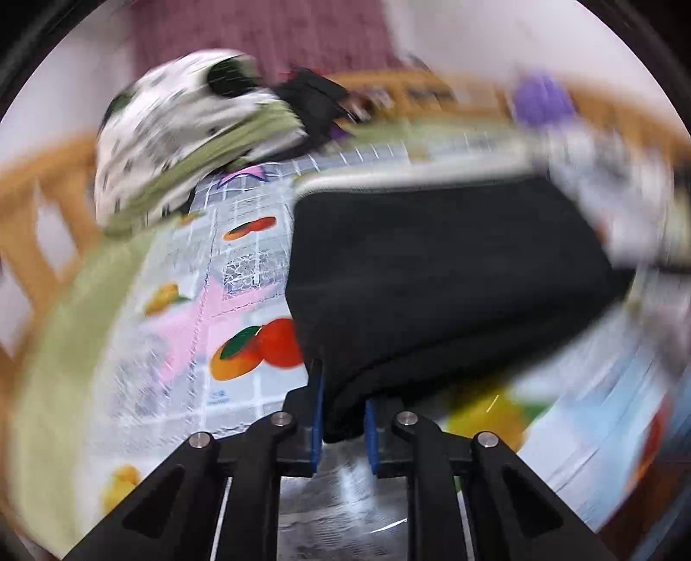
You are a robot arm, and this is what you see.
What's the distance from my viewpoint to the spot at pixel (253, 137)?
544 millimeters
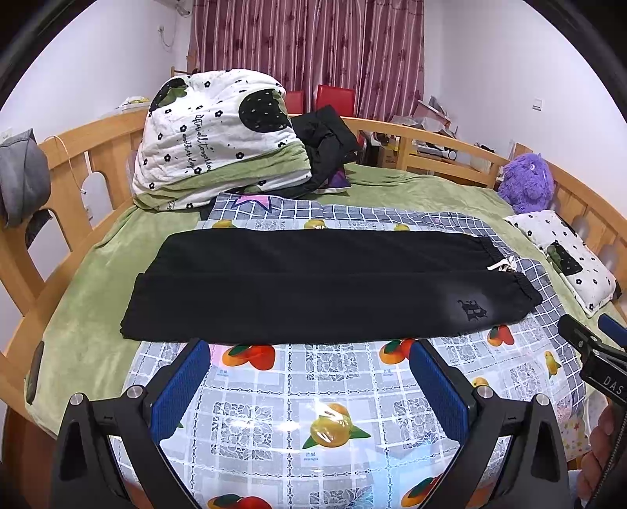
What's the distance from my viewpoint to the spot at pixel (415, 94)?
1843 millimeters
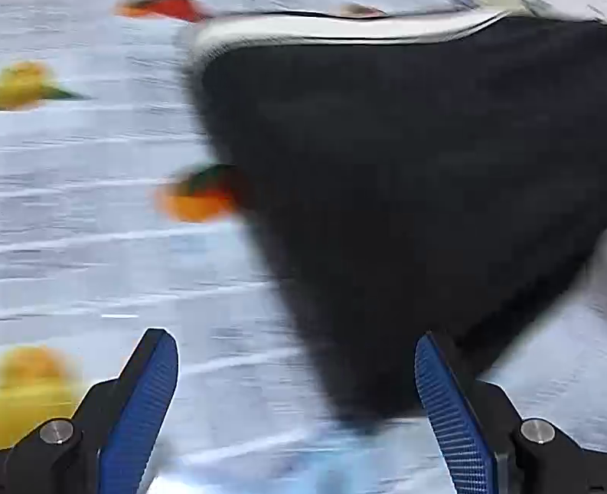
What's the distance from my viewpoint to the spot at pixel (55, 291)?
198 millimeters
